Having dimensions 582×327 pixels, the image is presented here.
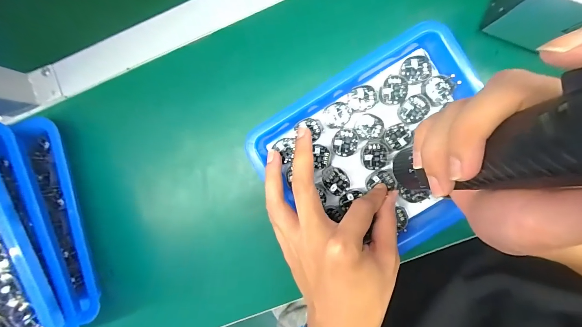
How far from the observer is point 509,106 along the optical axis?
0.420 ft

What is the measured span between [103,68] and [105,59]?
12 millimetres

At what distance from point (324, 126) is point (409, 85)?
90 mm

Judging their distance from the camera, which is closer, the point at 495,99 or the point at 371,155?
the point at 495,99

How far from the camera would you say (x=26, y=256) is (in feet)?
0.781

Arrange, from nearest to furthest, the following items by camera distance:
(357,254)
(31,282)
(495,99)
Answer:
(495,99) < (357,254) < (31,282)

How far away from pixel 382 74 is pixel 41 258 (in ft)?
1.171

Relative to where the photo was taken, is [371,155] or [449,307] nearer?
[449,307]

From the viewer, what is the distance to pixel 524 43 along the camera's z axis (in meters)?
0.264

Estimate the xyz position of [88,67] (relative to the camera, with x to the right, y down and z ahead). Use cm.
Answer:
(-23.5, -11.1, 33.1)

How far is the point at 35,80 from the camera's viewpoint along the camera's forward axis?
0.309 metres

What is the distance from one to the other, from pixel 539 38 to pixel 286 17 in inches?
9.43

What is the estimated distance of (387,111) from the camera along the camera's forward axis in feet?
0.908

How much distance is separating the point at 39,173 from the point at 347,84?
32.6cm

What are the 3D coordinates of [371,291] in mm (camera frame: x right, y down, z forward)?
(60, 96, 213)

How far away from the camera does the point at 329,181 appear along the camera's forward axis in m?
0.281

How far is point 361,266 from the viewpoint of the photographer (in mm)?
211

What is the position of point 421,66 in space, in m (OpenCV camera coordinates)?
(0.124, -0.092, 0.272)

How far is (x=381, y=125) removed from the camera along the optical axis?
277 millimetres

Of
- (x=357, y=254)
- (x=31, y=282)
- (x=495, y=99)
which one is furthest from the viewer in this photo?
(x=31, y=282)

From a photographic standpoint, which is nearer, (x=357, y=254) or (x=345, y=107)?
(x=357, y=254)

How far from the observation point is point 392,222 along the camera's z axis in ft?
0.828

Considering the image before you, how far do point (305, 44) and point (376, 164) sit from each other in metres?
0.164
